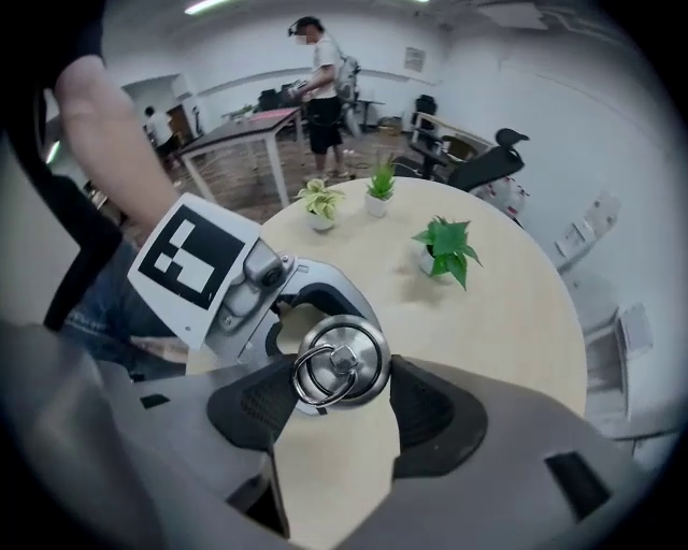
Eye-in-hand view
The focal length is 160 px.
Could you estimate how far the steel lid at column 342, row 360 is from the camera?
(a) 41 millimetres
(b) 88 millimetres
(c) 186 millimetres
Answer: b
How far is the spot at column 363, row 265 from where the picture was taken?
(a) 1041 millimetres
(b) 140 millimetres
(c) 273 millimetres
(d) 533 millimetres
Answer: c
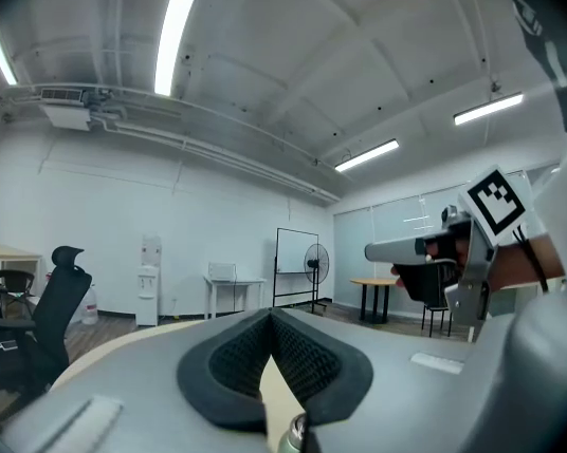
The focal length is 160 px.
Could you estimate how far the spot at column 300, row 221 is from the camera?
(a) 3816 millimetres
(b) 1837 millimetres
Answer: a
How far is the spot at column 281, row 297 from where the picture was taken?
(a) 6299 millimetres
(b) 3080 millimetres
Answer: b
